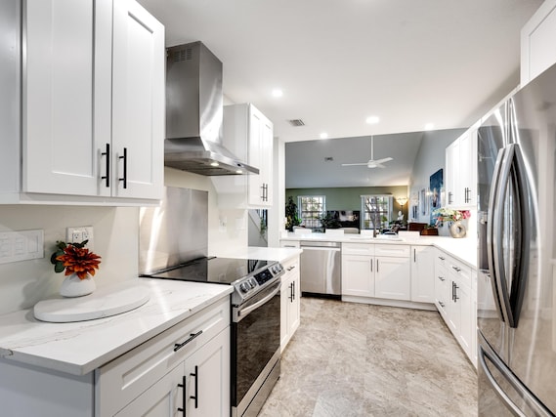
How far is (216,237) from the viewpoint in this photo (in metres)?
2.69

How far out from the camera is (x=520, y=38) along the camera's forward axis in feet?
5.97

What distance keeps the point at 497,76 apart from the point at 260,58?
78.6 inches

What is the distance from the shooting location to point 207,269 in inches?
79.1

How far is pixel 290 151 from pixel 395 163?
3.61m

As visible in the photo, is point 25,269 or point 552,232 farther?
point 25,269

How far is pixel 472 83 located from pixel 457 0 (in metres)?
1.21

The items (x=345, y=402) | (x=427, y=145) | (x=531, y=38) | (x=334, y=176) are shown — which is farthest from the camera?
(x=334, y=176)

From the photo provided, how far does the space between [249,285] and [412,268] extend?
2.91 meters

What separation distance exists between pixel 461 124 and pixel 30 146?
4220mm

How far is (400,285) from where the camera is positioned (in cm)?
386

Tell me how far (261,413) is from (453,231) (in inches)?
135

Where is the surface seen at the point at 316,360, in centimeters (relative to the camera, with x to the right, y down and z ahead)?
(34, 134, 251)

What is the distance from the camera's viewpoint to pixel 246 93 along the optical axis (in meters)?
2.80

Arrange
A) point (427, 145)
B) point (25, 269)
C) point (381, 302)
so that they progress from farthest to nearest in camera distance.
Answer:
point (427, 145), point (381, 302), point (25, 269)

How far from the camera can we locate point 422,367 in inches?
94.1

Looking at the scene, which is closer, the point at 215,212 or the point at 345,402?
the point at 345,402

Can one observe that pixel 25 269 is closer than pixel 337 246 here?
Yes

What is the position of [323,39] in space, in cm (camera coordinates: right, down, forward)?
(31, -114, 193)

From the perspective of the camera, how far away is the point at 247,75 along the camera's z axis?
2.45 metres

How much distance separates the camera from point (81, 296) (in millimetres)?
1231

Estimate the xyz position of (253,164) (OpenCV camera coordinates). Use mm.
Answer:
(-222, -403, 2622)

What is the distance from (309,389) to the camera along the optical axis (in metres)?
2.12
